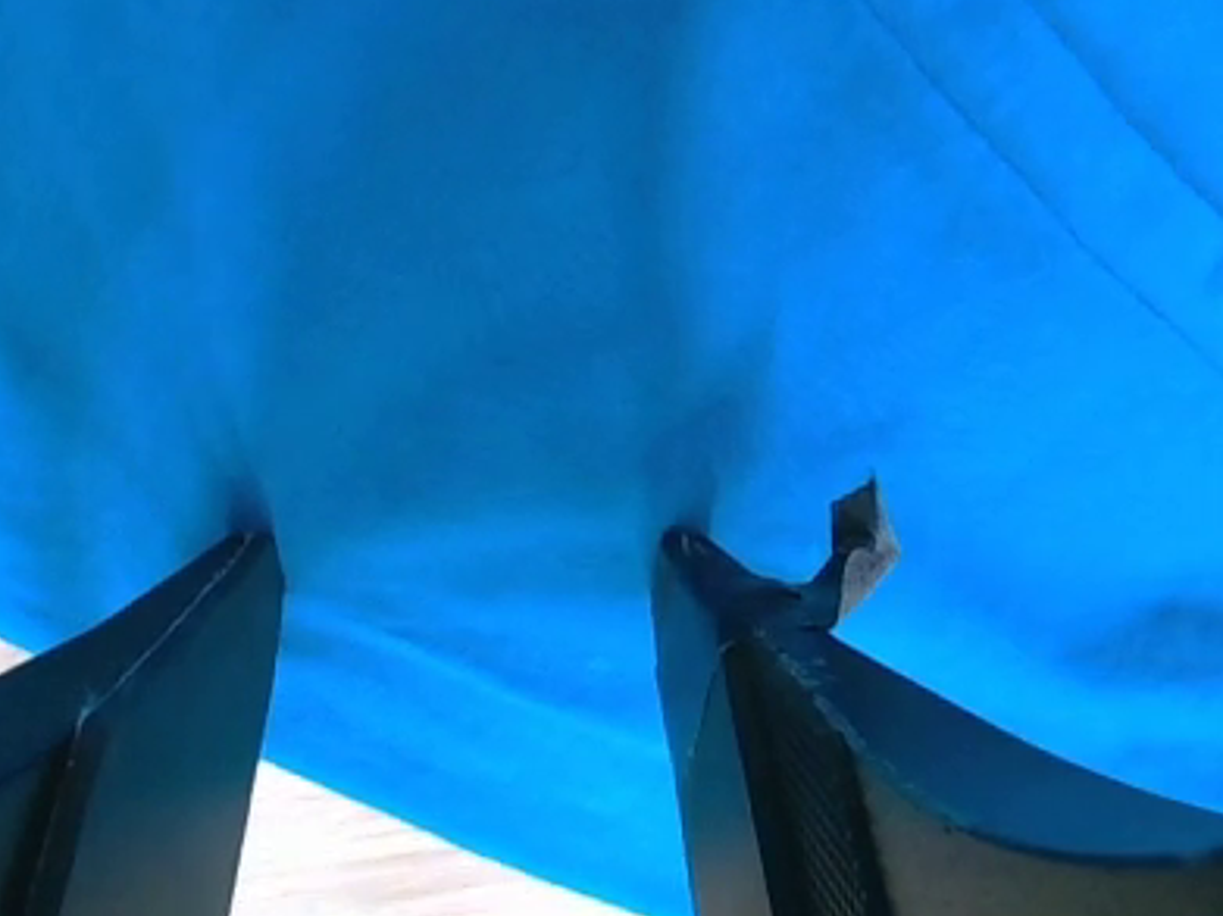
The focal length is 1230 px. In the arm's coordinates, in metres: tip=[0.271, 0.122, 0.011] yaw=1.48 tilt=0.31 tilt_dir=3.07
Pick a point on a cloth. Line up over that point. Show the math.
Cloth: at (480, 129)
Where the gripper would land: (457, 571)
Gap right in the picture ~ 0.002 m
Gap up in the picture ~ 0.055 m
Picture right, in the arm's axes = (cos(yaw), sin(yaw)) = (cos(1.48), sin(1.48)) = (0.091, 0.996)
Picture up, in the arm's axes = (-sin(yaw), cos(yaw)) = (-0.996, 0.091)
Move = gap right * picture right + gap up * picture up = 0.002 * (0.091, 0.996) + 0.055 * (-0.996, 0.091) = (-0.055, 0.007) m
Target = tip + move = (0.271, 0.122) + (-0.055, 0.007) = (0.216, 0.129) m
Length of the move = sqrt((-0.055)**2 + 0.007**2) = 0.055 m
Lined up before moving (within 0.02 m)? 0.055 >= 0.02, so no
